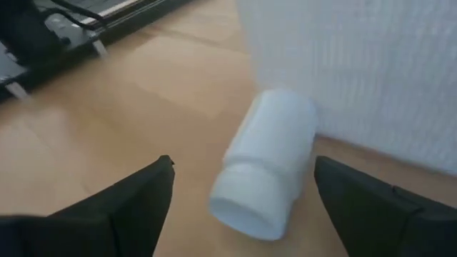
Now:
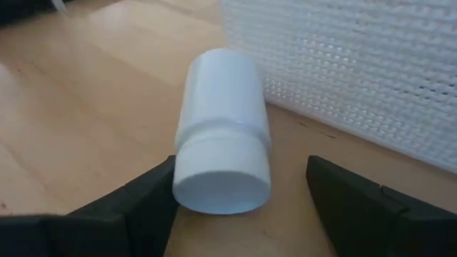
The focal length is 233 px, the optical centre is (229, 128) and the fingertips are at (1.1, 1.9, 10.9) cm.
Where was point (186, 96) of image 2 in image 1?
[241, 129]
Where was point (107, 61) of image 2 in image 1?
[150, 99]
